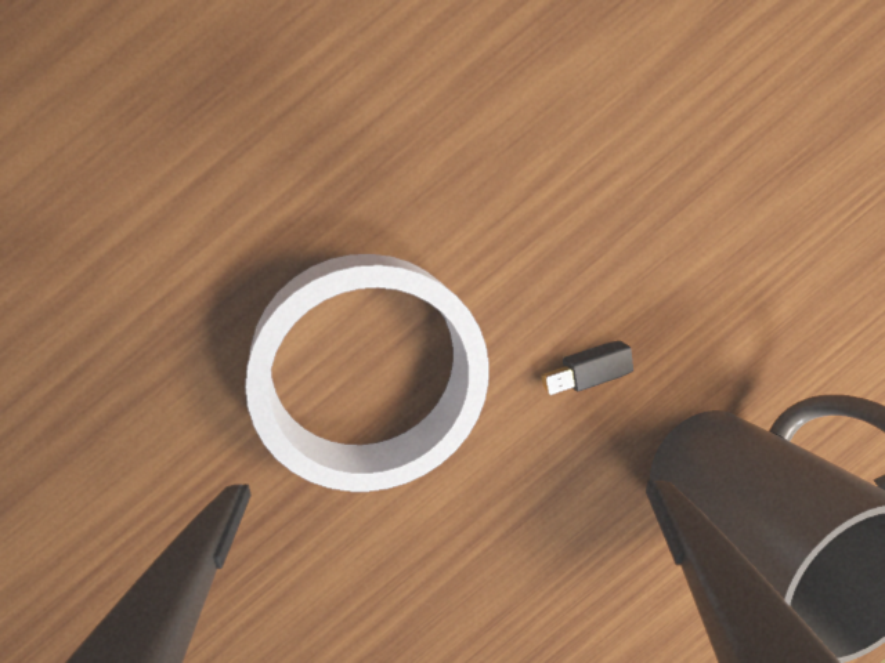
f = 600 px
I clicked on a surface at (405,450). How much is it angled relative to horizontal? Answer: about 90 deg
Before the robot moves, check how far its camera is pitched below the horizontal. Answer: about 67 deg
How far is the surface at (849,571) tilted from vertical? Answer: about 3 deg
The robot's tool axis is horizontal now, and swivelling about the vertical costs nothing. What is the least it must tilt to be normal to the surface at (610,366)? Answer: about 90 deg
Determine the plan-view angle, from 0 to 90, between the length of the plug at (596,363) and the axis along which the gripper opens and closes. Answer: about 13 deg
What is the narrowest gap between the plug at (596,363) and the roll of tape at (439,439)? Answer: about 3.3 centimetres
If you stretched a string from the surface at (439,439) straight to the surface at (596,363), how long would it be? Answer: about 7.8 centimetres
